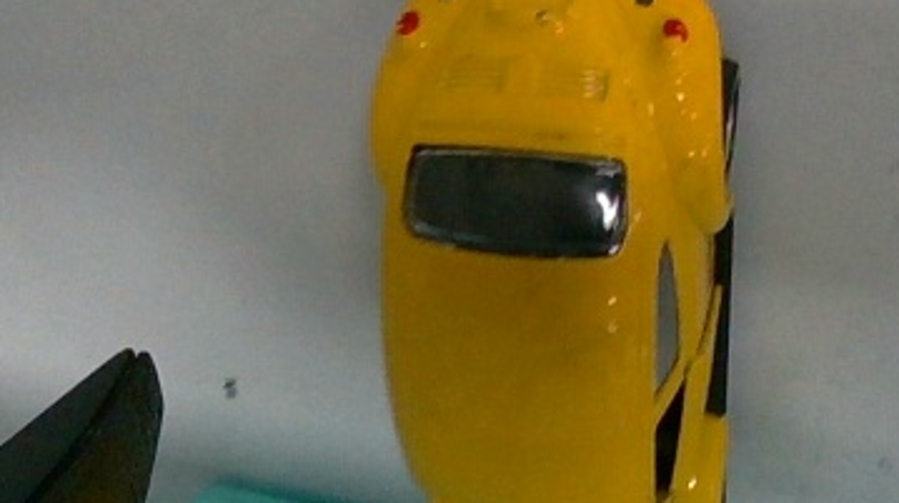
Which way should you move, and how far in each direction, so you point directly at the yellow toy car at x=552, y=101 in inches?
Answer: 0.1 in to the right, then 0.8 in up
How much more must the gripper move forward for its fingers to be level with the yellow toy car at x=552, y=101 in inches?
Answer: 0.6 in
